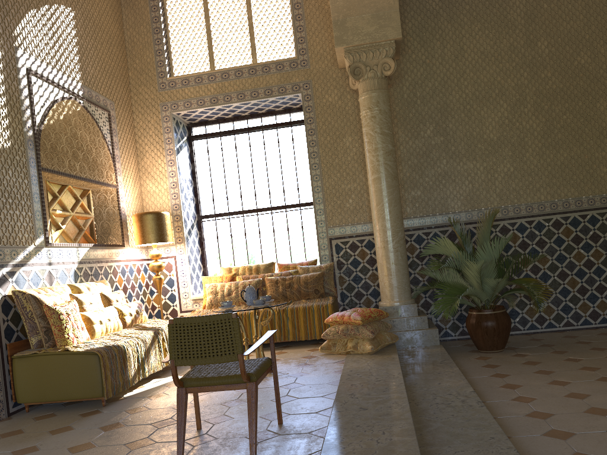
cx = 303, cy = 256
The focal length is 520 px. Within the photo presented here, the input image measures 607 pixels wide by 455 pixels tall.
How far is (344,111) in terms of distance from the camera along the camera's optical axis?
1068 centimetres

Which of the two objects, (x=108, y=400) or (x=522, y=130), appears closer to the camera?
(x=108, y=400)

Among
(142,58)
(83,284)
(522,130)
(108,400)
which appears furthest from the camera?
(142,58)

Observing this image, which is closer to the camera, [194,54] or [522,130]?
[522,130]

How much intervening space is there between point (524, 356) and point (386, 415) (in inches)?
170

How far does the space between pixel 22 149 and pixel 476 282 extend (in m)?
7.29

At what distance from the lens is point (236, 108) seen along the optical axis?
1137 cm

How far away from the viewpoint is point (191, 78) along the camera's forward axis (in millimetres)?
11101

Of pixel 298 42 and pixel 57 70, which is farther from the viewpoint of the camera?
pixel 298 42

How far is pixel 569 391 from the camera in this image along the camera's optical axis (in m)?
6.38

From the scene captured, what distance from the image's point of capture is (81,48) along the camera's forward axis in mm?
9432

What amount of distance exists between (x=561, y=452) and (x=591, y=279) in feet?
21.2

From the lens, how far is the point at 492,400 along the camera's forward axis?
6.35 m

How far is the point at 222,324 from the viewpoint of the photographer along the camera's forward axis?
4.45 m

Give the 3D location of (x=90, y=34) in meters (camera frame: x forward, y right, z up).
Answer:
(9.85, -3.99, 4.17)

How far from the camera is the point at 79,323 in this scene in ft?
23.3

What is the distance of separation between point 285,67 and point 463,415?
26.3ft

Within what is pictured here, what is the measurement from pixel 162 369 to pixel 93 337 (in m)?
1.64

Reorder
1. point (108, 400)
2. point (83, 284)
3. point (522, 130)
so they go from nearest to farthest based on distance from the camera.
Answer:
1. point (108, 400)
2. point (83, 284)
3. point (522, 130)

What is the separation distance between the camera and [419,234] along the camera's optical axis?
10.5 meters

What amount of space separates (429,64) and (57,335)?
27.3 ft

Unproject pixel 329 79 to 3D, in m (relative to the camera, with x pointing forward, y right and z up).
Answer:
(10.72, 0.54, 3.63)

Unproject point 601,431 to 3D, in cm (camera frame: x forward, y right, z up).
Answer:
(505, 286, -168)
